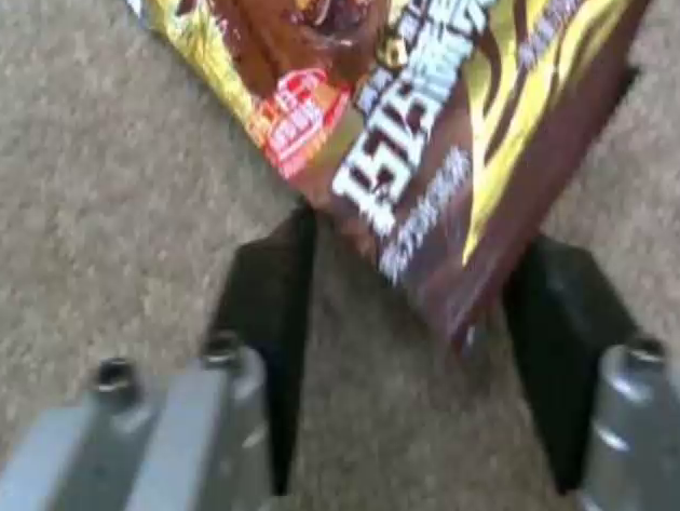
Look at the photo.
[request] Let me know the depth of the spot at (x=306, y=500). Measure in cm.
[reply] 11.3 centimetres
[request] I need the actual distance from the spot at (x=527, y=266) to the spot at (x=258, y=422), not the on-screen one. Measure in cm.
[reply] 5.9 centimetres
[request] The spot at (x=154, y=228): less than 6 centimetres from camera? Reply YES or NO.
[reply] NO
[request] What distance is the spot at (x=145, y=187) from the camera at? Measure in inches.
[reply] 5.7 inches
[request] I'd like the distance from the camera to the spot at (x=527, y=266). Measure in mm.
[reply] 107 millimetres
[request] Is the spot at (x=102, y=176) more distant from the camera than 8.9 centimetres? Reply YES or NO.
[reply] YES
